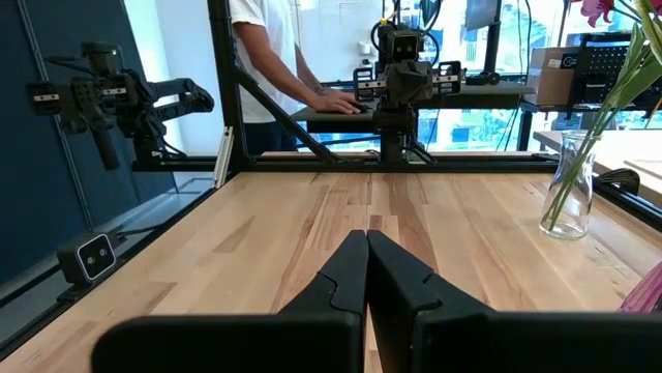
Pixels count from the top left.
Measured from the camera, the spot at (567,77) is 2.04 m away.
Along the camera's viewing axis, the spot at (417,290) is 0.07 m out.
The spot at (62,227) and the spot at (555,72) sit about 3.17 m from each other.
